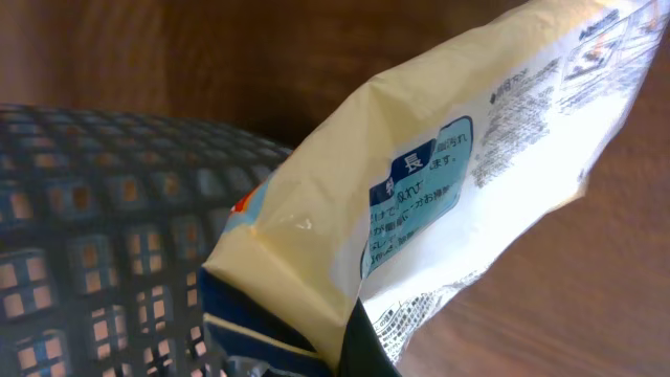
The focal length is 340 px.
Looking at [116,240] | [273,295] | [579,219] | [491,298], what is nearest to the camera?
[273,295]

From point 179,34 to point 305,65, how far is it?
0.25m

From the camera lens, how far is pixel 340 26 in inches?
12.38

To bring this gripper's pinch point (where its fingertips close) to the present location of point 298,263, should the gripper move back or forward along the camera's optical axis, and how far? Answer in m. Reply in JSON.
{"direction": "back", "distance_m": 0.022}

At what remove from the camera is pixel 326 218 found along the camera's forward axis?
0.08 m

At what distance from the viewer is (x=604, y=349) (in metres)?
0.21

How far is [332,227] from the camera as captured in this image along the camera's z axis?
77 millimetres

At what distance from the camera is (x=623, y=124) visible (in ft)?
0.60

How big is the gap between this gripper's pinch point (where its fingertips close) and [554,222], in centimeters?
19.5

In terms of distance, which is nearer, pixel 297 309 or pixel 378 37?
pixel 297 309

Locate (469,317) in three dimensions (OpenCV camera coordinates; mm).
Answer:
(108, 104, 274)

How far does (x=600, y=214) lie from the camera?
0.678ft

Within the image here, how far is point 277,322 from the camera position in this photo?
7.0 centimetres

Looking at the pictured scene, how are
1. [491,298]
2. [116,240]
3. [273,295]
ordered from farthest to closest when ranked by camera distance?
[491,298] > [116,240] > [273,295]

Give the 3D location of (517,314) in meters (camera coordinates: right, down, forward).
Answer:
(0.134, 0.092, 0.248)

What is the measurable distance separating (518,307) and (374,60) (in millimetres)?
229

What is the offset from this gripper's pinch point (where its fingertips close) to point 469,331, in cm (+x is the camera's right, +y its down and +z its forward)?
(11.0, 8.3, 18.0)

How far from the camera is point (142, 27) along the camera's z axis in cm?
53.9

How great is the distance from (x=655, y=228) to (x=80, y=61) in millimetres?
918

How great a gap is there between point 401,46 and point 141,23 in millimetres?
472

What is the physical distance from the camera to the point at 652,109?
0.18 metres

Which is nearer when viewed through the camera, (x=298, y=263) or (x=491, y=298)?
(x=298, y=263)

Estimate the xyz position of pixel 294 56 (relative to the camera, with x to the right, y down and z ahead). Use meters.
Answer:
(-0.043, -0.141, 0.359)

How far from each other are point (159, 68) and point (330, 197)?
56.6 centimetres

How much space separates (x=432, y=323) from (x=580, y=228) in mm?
142

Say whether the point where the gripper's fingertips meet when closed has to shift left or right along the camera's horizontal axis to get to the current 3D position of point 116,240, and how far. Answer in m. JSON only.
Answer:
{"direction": "left", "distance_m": 0.111}

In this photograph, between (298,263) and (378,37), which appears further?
(378,37)
